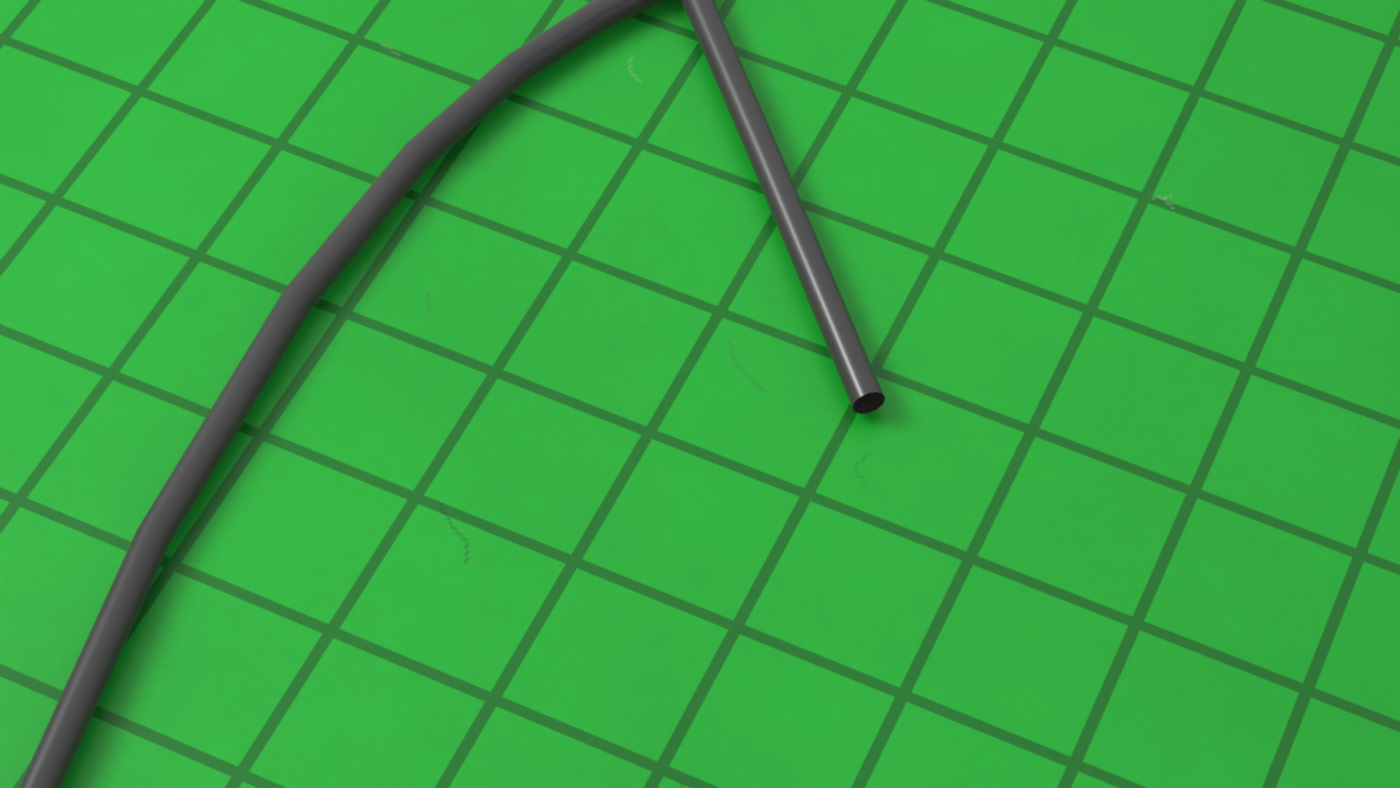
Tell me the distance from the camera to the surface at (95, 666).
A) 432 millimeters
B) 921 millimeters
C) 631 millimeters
A
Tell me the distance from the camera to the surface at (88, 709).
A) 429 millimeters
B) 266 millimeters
A
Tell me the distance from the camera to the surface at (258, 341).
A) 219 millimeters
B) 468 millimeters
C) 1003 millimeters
B
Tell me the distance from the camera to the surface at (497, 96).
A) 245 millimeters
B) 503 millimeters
B
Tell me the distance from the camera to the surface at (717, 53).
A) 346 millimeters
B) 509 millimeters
B
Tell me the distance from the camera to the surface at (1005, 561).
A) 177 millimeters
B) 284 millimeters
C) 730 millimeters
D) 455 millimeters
D
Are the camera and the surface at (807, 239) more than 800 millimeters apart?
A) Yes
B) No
B
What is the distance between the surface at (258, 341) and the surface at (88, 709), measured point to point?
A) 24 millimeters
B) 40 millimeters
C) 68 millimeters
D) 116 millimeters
C
